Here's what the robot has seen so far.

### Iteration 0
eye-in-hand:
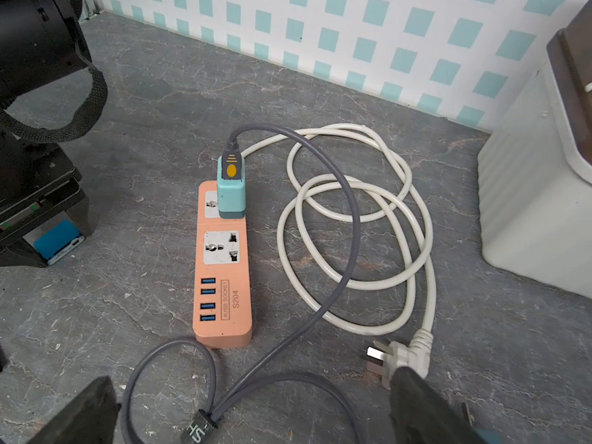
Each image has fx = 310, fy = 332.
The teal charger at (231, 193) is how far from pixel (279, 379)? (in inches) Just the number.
6.1


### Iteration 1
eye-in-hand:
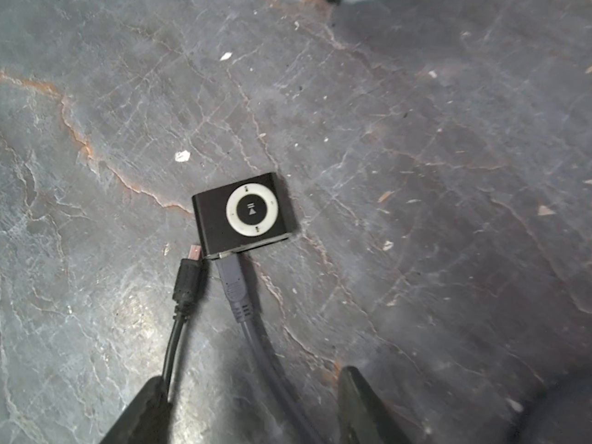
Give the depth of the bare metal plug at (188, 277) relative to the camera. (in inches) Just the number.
5.1


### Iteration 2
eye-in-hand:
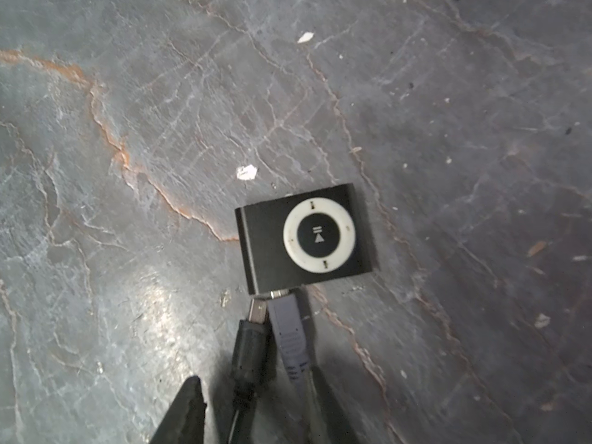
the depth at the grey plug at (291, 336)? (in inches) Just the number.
4.1

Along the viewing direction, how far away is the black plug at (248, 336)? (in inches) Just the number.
4.0

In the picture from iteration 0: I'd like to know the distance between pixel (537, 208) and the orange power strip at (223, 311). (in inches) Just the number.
10.7

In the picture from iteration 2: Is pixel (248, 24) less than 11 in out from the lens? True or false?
True


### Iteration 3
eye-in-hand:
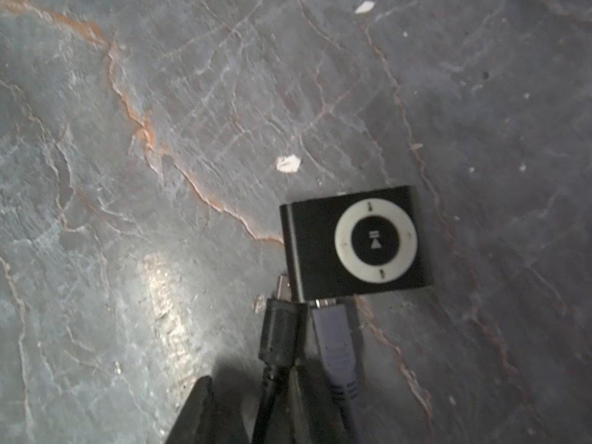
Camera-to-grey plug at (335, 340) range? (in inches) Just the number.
3.8

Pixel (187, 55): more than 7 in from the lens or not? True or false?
False


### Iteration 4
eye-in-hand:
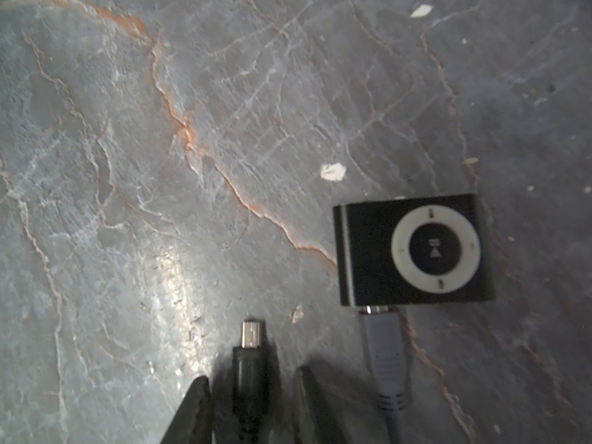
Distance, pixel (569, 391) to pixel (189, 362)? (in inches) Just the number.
4.5

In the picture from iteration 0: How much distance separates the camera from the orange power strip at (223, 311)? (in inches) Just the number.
9.9

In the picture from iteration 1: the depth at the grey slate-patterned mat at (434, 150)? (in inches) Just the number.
6.3

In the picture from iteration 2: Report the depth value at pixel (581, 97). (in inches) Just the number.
5.1

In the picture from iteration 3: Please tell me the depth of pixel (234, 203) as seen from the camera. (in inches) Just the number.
4.2

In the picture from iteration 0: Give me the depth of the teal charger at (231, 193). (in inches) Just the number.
10.8

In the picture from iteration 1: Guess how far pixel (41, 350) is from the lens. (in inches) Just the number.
5.0

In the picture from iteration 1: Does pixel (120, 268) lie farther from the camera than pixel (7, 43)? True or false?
False

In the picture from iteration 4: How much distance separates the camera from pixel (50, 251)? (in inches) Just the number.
4.1

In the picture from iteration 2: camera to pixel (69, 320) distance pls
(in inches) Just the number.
4.2

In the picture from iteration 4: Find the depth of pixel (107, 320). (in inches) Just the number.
4.0

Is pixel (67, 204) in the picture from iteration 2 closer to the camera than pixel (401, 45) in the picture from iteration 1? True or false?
True

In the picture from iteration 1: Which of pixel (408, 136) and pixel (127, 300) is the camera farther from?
pixel (408, 136)

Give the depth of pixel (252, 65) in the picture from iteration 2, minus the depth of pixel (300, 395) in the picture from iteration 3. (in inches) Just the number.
1.9

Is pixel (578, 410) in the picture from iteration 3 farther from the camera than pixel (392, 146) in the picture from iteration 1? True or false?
False

